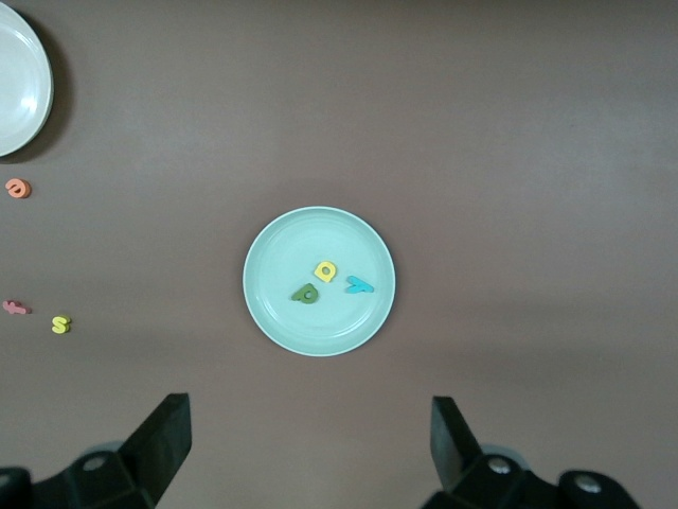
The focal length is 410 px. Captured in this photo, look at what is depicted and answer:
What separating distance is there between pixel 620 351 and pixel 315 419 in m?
0.432

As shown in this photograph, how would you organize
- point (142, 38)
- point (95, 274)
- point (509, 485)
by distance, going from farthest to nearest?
point (95, 274), point (142, 38), point (509, 485)

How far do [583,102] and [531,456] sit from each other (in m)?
0.486

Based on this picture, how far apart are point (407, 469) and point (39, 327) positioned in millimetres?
566

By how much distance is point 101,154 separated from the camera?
21.52 inches

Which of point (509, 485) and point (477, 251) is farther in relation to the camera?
point (477, 251)

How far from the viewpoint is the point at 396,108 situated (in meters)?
0.526

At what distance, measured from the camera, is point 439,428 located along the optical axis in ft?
0.444

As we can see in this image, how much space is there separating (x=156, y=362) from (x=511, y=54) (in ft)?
2.068

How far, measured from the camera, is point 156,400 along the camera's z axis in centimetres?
58.9

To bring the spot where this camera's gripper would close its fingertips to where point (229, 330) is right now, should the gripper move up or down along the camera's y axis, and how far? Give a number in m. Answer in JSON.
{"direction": "down", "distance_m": 0.044}

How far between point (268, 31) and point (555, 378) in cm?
60.0

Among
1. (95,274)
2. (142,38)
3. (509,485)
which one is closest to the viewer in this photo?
(509,485)

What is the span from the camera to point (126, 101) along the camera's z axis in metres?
0.537

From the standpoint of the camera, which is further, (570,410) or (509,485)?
(570,410)

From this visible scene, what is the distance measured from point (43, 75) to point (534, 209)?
65.7 cm

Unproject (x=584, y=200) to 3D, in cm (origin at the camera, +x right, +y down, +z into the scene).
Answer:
(31.7, -7.2, 53.2)

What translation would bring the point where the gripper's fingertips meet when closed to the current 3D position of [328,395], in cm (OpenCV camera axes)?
(-0.7, 13.6, 41.4)

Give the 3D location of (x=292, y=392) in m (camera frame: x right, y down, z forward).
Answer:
(-0.069, 0.193, 0.580)

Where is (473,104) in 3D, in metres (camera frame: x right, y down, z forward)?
(0.168, -0.194, 0.522)

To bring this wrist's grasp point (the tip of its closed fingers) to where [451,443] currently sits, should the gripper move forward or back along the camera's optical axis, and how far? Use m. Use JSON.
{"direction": "back", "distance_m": 0.045}

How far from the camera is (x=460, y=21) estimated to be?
1.672 feet

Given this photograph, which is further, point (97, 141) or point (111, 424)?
point (111, 424)

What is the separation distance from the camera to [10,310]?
1.874 ft

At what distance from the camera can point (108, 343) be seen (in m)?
0.580

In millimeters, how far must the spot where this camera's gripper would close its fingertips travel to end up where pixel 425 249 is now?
408

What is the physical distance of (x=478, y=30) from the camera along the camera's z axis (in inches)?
20.08
